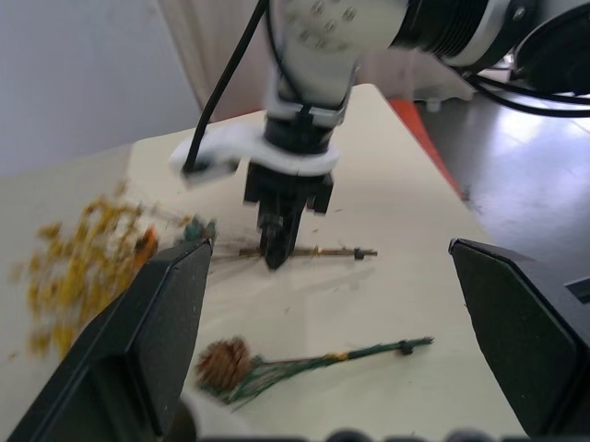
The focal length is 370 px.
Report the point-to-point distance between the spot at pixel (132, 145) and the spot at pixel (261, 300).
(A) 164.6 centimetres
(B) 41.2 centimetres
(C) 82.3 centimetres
(B) 41.2 centimetres
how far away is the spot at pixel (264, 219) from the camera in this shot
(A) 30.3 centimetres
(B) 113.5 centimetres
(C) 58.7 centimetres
(A) 30.3 centimetres
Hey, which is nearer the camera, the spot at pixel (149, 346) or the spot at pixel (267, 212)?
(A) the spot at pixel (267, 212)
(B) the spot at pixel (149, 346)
(B) the spot at pixel (149, 346)
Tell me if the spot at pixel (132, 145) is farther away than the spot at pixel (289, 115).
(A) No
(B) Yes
(B) Yes
